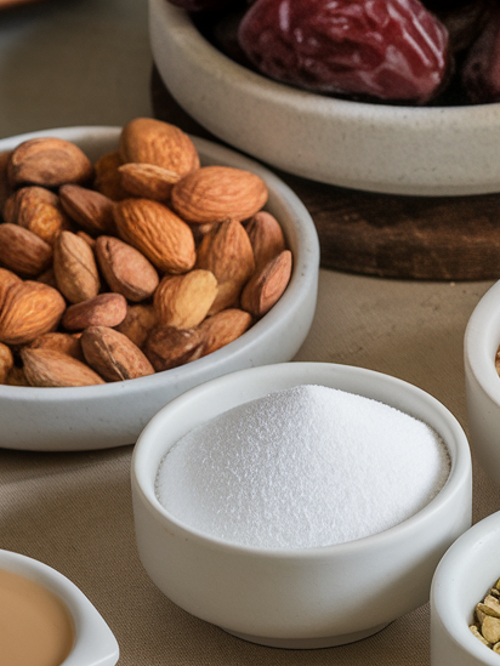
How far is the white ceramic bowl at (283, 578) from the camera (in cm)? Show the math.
Edge pixels: (132, 505), (472, 505)
Physical span ≈ 7.2 cm
Span in the image = 472 - 132 = 340 px
Focal length ≈ 3320 px
Distance from the camera = focal length * physical span / span in the image = 3320 * 7.2 / 340 = 70.3 cm
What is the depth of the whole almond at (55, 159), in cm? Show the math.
Edge pixels: (8, 166), (92, 166)
Physical span ≈ 2.1 cm
Span in the image = 92 - 8 = 84 px
Distance from the camera = focal length * physical span / span in the image = 3320 * 2.1 / 84 = 83.0 cm
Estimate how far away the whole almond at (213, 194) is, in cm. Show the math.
Edge pixels: (170, 198), (268, 194)
Physical span ≈ 2.4 cm
Span in the image = sqrt((268 - 170)^2 + (198 - 194)^2) = 98 px
Distance from the camera = focal length * physical span / span in the image = 3320 * 2.4 / 98 = 81.3 cm
